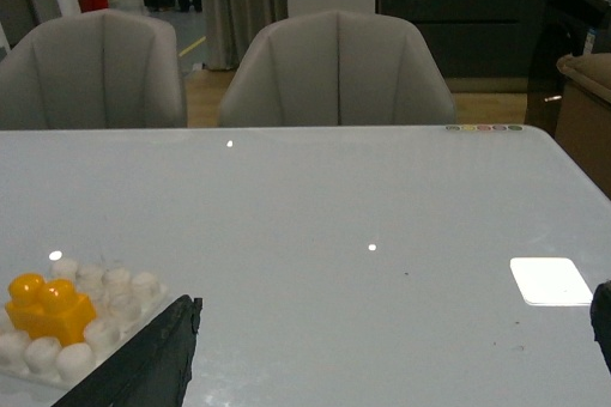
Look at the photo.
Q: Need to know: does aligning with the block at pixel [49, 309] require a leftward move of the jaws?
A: Yes
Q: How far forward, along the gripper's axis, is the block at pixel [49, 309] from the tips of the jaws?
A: 22.1 centimeters
